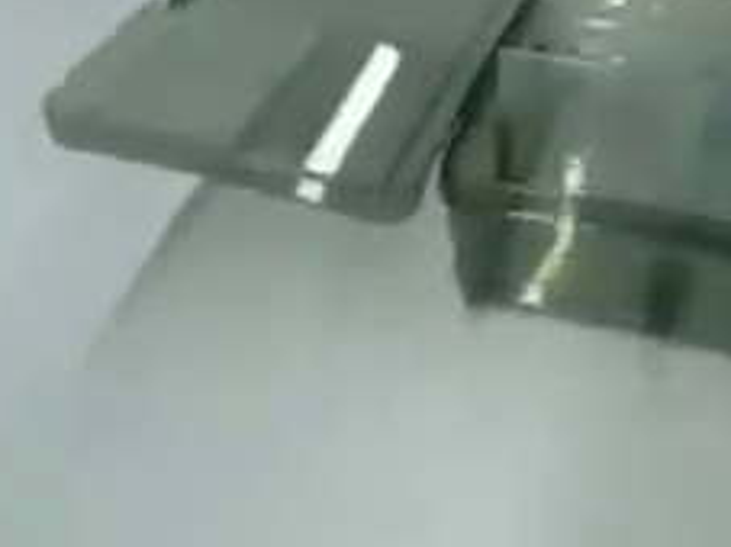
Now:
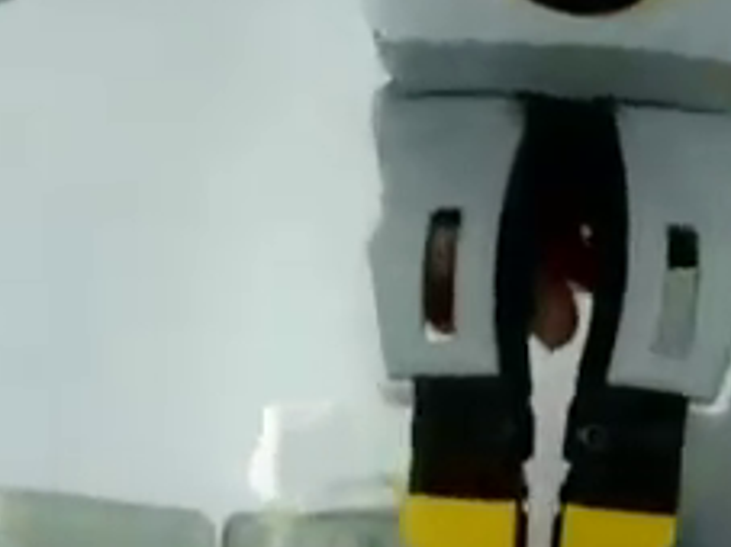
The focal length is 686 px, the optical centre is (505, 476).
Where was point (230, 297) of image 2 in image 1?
out of view
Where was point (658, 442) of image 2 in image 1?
moved
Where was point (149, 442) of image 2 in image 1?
out of view
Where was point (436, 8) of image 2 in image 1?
out of view
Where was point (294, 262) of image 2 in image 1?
out of view
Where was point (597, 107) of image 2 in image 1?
out of view
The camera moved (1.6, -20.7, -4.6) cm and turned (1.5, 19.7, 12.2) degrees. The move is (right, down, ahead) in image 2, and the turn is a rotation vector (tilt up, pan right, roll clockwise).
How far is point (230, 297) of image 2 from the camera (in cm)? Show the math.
In image 1: out of view, so can't triangulate
Depth: about 36.1 cm
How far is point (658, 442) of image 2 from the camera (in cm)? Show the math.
In image 1: it moved, so can't triangulate
Depth: about 12.0 cm
